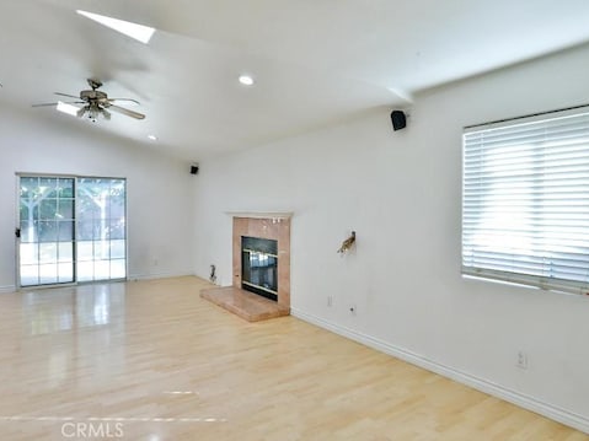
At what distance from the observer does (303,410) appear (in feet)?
8.24

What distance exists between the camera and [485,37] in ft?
7.22

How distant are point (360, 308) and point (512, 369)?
1.49 metres

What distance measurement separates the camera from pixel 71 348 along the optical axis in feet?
11.8

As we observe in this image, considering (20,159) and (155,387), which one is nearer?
(155,387)

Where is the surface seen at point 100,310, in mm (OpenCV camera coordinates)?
(-2678, 1235, 4992)

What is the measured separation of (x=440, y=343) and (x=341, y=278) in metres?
1.30

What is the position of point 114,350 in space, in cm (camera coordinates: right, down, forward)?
(-175, 127, 353)

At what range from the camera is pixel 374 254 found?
147 inches

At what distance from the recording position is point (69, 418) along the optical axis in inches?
93.0

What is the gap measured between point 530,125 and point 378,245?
5.38 ft

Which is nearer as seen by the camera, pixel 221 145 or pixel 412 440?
pixel 412 440

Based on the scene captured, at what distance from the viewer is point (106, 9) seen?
2.27 metres

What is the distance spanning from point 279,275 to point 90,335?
2356 mm

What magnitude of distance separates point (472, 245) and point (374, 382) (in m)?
1.34

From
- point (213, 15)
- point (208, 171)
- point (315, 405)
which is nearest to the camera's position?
point (213, 15)

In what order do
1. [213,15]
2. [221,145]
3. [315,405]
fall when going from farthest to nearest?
[221,145]
[315,405]
[213,15]

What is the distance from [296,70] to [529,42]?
1.60 m

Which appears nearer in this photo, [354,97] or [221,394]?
[221,394]

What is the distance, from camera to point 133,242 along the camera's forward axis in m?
7.10

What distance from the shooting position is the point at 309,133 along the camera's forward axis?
4.56 metres

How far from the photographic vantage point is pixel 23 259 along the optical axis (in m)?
6.11

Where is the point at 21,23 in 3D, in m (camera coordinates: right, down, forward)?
(-2.28, -1.64, 3.01)
